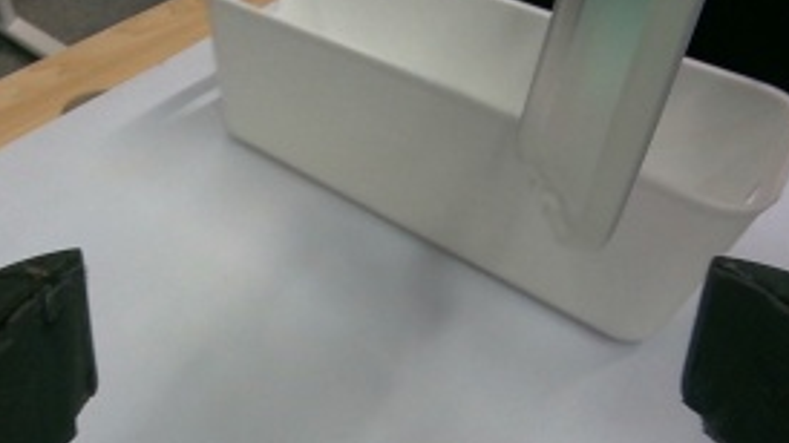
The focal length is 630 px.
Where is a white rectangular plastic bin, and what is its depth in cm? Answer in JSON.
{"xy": [413, 128], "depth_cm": 28.3}
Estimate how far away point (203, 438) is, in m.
0.250
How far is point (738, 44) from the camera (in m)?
0.634
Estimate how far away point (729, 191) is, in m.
0.288
